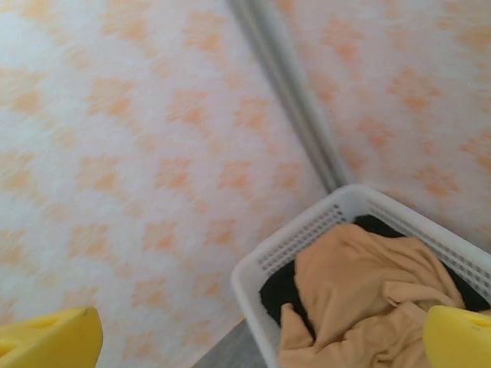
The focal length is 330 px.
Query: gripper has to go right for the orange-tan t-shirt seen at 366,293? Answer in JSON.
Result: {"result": true}
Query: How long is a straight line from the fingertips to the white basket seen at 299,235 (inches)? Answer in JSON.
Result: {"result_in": 17.4}
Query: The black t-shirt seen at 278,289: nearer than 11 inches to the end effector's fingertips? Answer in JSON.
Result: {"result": false}
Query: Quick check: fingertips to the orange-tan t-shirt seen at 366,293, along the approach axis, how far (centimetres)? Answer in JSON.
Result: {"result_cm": 22.0}
